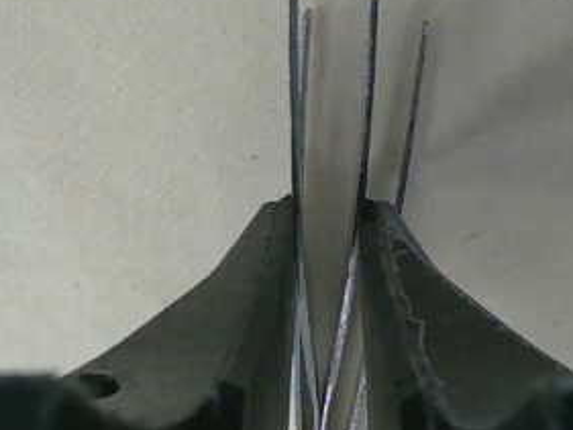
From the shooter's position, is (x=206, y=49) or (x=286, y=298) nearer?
(x=286, y=298)

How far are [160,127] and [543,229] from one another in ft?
0.23

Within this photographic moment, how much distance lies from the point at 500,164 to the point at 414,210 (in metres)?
0.02

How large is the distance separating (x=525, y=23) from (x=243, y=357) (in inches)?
3.37

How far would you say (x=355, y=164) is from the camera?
15.7 centimetres

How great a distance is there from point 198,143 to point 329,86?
0.03m

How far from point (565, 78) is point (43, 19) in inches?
3.57

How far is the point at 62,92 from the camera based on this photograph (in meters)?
0.16

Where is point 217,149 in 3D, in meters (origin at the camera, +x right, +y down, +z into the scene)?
(-0.012, -0.012, 0.159)

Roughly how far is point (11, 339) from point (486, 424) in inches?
6.00

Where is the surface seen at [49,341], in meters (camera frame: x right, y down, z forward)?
(-0.046, 0.024, 0.180)

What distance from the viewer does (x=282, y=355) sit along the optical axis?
107mm

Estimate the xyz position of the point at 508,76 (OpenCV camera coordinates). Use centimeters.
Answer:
(3.8, -2.4, 14.6)

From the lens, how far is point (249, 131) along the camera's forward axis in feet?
0.52

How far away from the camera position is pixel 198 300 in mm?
100

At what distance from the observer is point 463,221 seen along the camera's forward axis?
15.8 cm

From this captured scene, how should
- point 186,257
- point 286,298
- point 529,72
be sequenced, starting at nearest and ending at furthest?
point 286,298, point 529,72, point 186,257

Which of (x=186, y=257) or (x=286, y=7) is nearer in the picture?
(x=286, y=7)

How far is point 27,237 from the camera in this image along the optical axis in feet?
0.56

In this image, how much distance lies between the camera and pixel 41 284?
0.17 metres

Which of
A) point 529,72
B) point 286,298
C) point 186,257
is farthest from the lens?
point 186,257

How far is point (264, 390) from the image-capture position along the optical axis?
0.09 m
